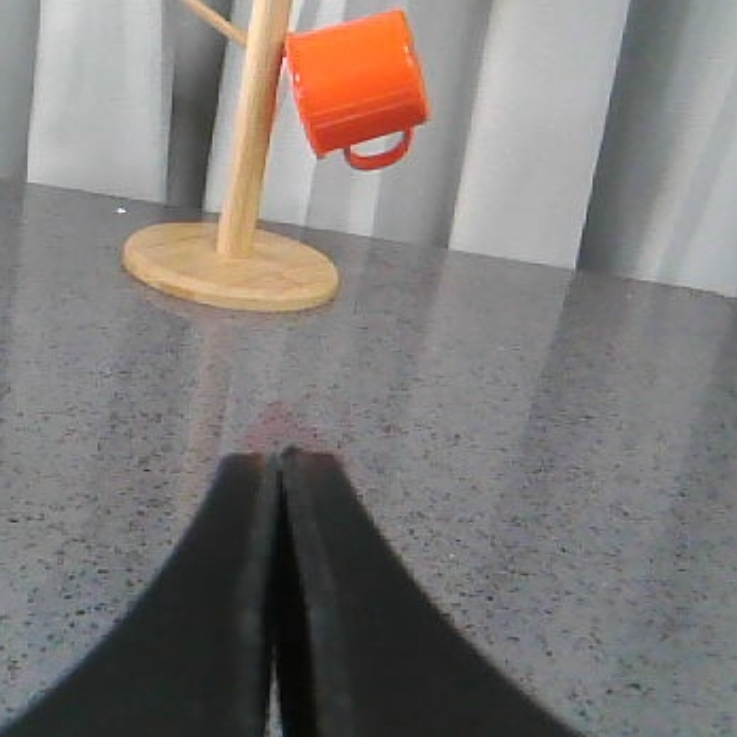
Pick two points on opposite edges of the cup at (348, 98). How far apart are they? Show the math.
Physical size ~ 6.9 cm
Endpoints: (299, 110), (423, 81)
Size in pixels = sqrt((423 - 299)**2 + (110 - 81)**2) = 127 px
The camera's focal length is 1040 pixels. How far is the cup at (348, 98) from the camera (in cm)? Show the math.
Distance = focal length * physical size / size in pixels = 1040 * 6.9 / 127 = 56.5 cm
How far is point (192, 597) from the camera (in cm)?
8.2
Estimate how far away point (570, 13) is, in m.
0.707
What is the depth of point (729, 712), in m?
0.317
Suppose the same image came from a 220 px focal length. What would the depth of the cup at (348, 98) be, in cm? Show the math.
Distance = focal length * physical size / size in pixels = 220 * 6.9 / 127 = 12.0 cm
